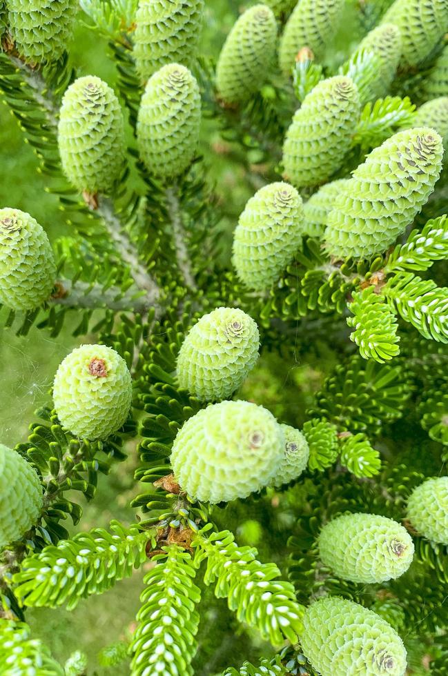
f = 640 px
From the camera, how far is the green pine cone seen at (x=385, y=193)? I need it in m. 0.229
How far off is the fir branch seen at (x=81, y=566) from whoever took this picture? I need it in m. 0.201
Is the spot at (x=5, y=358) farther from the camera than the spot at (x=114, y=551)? yes
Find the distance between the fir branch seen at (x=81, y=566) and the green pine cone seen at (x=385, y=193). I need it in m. 0.163
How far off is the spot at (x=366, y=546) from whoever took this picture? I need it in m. 0.241
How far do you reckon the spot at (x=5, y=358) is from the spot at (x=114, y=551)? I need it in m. 0.128
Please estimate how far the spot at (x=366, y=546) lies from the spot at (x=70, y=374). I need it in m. 0.128
